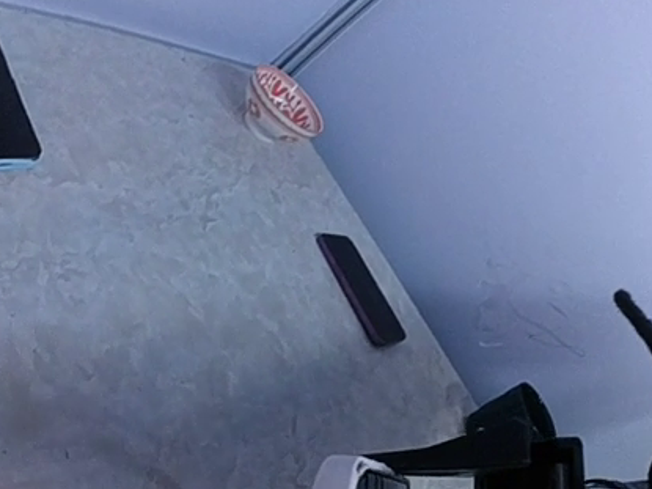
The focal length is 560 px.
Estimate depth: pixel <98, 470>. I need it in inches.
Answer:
10.8 inches
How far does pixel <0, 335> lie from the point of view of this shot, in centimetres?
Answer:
27.7 centimetres
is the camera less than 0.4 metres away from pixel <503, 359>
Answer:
no
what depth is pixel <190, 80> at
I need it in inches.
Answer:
24.8 inches
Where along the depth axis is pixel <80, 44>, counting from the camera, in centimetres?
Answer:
50.1 centimetres
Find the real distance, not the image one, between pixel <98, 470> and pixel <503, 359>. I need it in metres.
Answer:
0.629 metres
